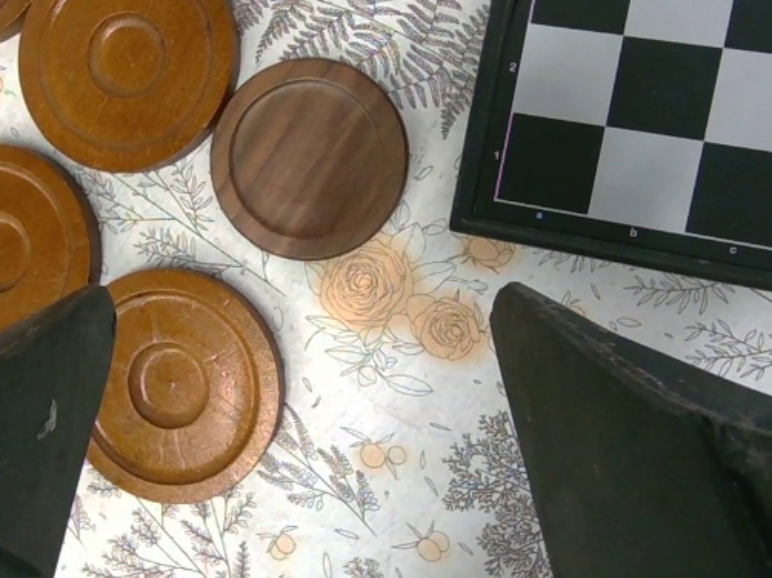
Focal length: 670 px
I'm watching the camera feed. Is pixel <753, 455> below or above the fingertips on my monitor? below
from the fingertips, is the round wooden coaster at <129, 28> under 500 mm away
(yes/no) yes
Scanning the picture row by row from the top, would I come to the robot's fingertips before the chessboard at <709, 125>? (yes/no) no
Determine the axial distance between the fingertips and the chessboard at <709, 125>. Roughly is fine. 10 cm
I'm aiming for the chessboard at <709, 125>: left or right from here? right
